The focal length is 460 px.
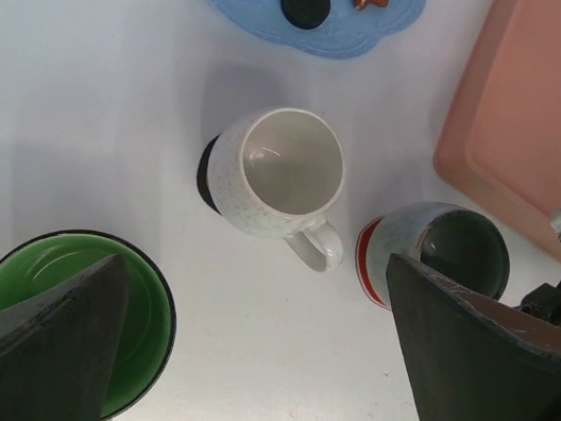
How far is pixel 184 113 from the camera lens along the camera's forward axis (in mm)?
374

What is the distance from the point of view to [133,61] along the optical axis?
0.36m

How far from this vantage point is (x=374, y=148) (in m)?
0.43

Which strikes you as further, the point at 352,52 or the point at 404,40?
the point at 404,40

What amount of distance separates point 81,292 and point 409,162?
38.7cm

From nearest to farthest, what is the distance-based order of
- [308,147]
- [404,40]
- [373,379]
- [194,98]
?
[308,147], [194,98], [373,379], [404,40]

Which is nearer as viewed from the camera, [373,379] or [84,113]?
[84,113]

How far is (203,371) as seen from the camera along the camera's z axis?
360mm

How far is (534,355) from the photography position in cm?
7.1

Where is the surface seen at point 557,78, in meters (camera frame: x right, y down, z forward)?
(0.302, -0.145, 0.507)

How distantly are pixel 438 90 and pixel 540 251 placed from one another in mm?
203

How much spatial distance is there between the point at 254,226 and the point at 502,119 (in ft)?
1.01

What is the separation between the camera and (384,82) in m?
0.45

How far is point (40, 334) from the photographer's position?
88 mm

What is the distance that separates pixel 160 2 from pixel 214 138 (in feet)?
0.40

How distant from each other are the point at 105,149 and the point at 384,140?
0.827ft

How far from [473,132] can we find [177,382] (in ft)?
1.12

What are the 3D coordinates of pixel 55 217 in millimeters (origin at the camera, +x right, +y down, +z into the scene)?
(-168, 5, 333)

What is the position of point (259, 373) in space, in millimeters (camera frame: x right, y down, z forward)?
(-18, 135, 376)

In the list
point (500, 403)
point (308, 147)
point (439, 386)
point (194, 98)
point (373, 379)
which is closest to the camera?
point (500, 403)

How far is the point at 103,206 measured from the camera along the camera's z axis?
1.133 feet

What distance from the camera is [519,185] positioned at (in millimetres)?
474

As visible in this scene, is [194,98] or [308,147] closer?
[308,147]
